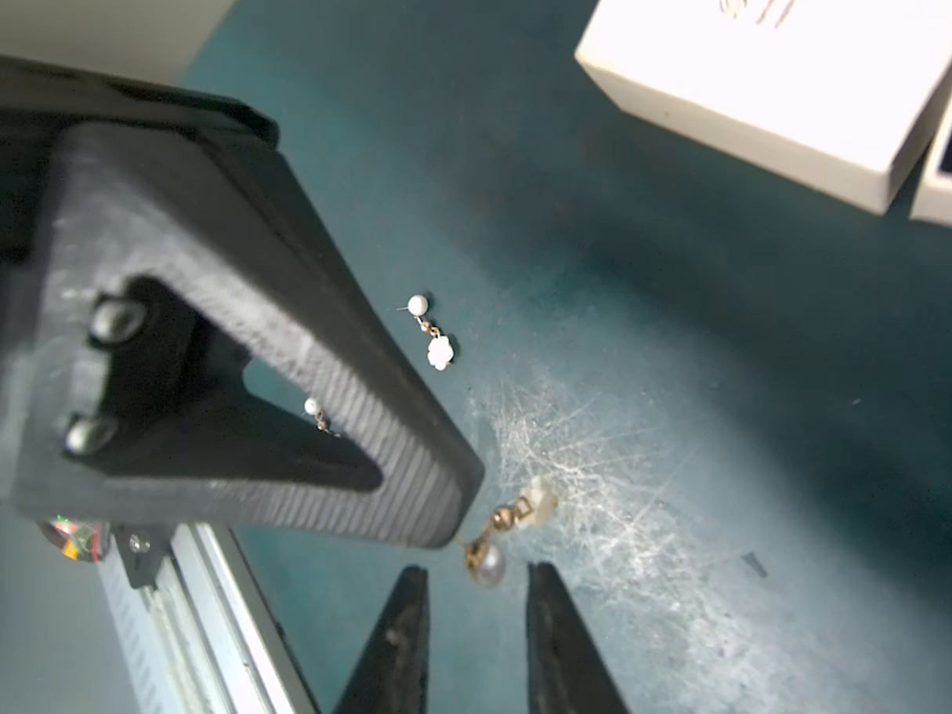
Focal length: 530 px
| finger-to-earring located at (438, 353) gap | 0.119 meters |
